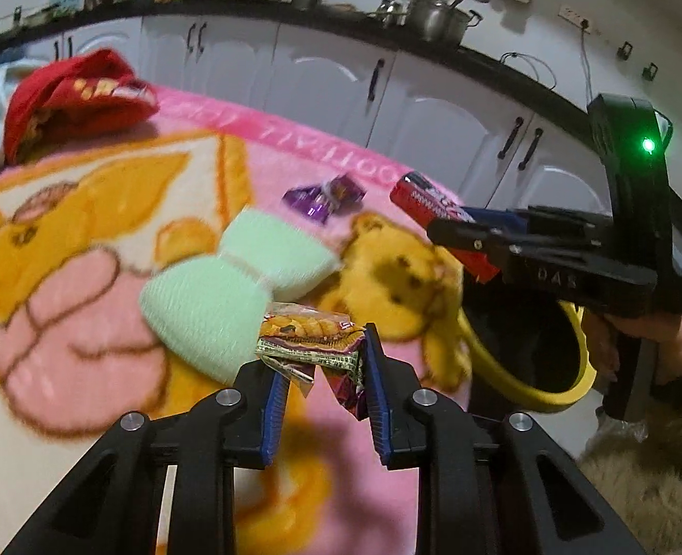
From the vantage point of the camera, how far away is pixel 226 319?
0.527 ft

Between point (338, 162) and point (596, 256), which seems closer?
point (596, 256)

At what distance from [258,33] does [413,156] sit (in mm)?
651

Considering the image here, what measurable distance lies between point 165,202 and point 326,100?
76.3cm

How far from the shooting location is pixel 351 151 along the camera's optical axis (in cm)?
42.1

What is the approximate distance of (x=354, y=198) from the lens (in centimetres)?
31.9

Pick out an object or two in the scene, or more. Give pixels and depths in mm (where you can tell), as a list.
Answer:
- crumpled snack wrapper (310, 343): 99 mm
- pink blanket (64, 296): 162 mm
- furry rug (660, 493)

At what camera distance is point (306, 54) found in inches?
30.80

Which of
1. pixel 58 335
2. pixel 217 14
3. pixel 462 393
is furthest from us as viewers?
pixel 217 14

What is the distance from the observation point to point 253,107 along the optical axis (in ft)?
3.202

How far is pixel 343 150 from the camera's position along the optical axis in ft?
1.369

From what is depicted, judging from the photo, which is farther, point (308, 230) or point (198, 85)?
point (198, 85)

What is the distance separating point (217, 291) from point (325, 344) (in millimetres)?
94

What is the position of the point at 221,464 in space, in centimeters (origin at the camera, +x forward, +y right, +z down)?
(5.4, -2.4, 3.9)

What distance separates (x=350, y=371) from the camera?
0.097 m

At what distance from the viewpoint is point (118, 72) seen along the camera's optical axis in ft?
0.960

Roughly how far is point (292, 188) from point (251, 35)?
0.889m

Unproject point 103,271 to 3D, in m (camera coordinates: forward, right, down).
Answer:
(0.187, -0.173, -0.003)
